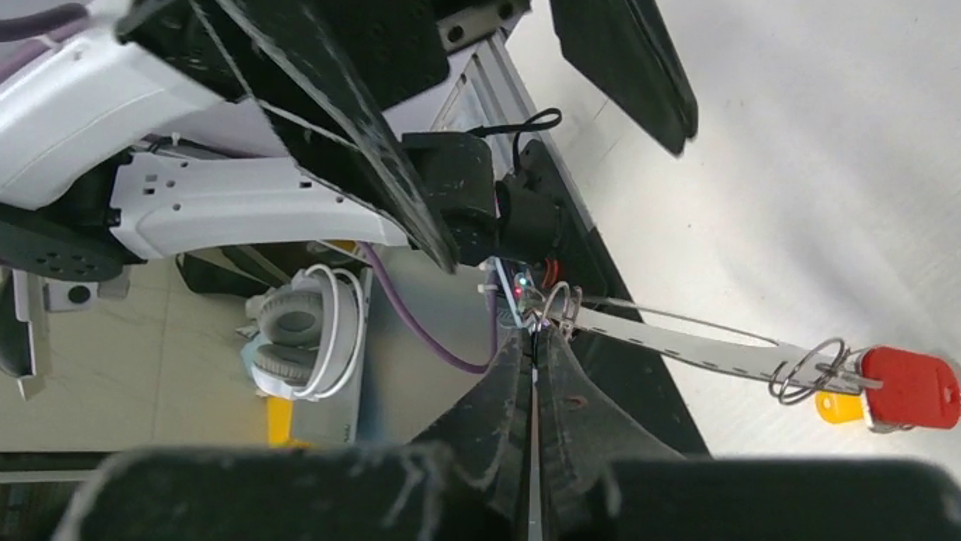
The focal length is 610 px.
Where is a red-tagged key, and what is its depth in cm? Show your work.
Pixel: (913, 387)
Edge pixels: (910, 427), (911, 351)
Span in pixels = √((911 - 910)² + (427 - 351)²) = 76 px
Real span ≈ 3.3 cm
Depth = focal length × real span / span in pixels = 610 × 3.3 / 76 = 26.5 cm
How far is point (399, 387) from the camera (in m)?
0.715
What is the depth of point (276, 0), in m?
0.148
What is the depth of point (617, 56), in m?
0.181
